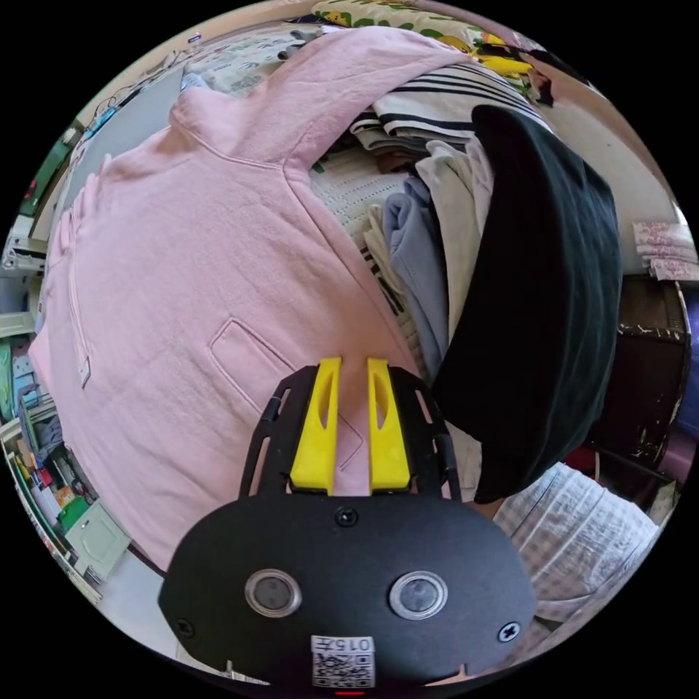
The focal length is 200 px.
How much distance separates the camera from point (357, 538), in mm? 40 mm from the camera.
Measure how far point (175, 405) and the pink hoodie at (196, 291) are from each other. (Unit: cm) Around 9.2 cm, point to point.
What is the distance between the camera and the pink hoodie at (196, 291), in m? About 0.116 m.
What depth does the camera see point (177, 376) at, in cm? 12.2 cm or so.
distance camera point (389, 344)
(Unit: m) Looks like 0.141 m.
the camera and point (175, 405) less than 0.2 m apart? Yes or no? Yes
